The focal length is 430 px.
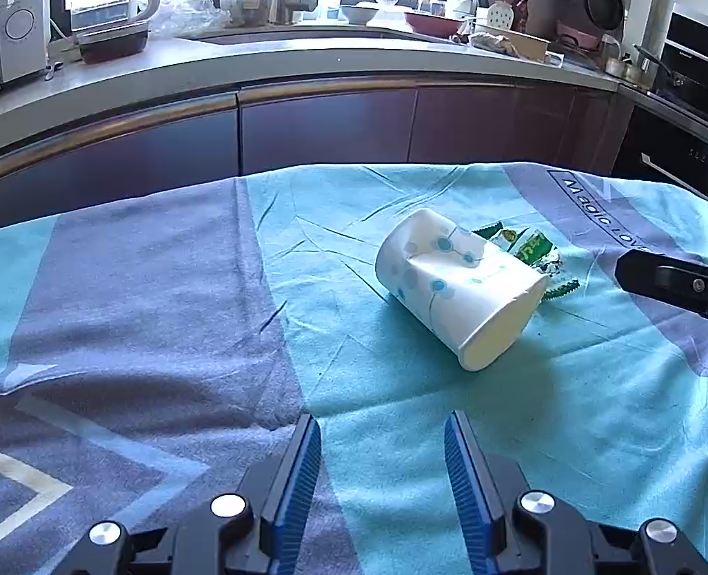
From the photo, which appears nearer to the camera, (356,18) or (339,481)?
(339,481)

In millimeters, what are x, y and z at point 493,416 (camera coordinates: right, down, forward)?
(68, 62, 192)

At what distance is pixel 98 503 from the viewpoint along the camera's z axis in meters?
0.137

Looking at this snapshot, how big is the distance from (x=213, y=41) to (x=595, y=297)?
90.1 cm

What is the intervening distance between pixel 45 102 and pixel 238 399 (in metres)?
0.444

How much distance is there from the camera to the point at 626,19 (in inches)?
54.85

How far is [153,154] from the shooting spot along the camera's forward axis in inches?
19.31

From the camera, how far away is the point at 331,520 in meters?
0.146

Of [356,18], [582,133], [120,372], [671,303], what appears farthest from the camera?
[582,133]

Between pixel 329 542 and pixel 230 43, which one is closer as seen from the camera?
pixel 329 542

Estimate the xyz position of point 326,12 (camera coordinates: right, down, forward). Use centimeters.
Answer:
(-9.3, -80.7, 105.4)

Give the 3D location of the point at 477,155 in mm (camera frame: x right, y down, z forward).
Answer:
(283, -312, 927)

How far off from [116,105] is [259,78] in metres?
0.200

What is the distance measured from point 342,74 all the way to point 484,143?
0.447 m

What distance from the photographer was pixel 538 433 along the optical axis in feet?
0.608

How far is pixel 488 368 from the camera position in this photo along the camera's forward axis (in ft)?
0.710

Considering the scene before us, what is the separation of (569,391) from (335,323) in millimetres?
137

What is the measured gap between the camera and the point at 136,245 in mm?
274

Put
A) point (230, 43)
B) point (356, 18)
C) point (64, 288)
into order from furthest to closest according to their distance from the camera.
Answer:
point (356, 18), point (230, 43), point (64, 288)

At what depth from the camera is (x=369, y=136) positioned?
705 mm

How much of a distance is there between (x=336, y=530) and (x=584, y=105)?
4.735ft

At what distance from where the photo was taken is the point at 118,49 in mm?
552

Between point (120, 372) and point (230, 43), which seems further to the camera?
point (230, 43)
